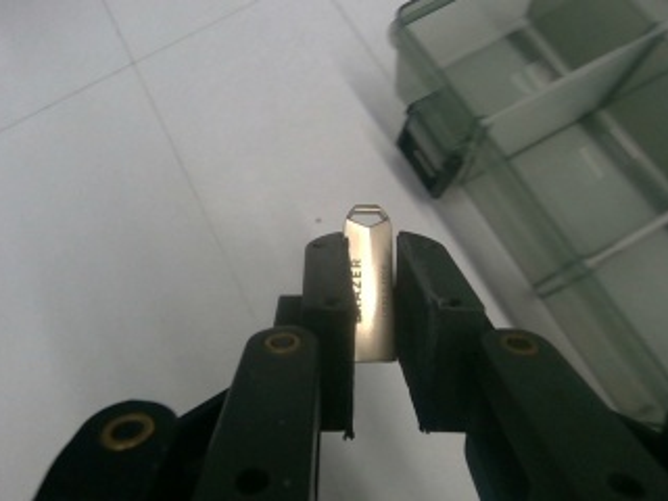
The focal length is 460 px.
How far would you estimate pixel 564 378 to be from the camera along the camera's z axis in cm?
6.2

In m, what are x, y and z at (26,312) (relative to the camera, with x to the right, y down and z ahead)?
(-0.119, 0.024, 0.173)

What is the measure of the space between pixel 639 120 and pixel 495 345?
0.139 metres

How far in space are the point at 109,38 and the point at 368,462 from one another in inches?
8.23

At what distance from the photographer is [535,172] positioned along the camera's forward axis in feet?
0.550

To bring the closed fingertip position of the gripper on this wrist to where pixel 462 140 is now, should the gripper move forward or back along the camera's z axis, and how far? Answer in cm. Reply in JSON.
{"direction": "forward", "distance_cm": 2.5}

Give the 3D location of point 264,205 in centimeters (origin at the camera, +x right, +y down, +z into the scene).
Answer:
(-2.7, -1.7, 17.5)

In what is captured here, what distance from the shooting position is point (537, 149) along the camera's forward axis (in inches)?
6.68

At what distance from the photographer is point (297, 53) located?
193 mm

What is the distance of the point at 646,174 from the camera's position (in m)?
0.164

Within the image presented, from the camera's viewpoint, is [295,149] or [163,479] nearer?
[163,479]

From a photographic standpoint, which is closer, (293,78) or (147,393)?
(147,393)

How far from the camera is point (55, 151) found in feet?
0.627

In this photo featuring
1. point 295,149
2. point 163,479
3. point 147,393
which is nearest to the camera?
point 163,479

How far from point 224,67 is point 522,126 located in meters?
0.125

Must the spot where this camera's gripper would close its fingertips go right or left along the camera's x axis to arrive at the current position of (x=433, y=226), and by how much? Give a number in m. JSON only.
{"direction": "right", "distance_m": 0.029}

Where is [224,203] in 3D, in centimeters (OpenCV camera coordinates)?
(-4.3, -1.8, 17.7)

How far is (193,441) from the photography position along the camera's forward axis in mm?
63

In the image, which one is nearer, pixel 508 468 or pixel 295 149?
pixel 508 468

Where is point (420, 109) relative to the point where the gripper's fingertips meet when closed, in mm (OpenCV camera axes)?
(20, -51, 32)

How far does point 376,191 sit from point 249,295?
0.062 metres

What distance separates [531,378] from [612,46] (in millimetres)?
152

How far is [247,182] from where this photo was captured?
0.587 ft

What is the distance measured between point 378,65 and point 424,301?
0.141 meters

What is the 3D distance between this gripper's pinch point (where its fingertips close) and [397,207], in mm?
64

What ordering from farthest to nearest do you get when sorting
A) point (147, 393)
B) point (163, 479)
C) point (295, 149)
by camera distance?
1. point (295, 149)
2. point (147, 393)
3. point (163, 479)

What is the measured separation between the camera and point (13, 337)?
0.559ft
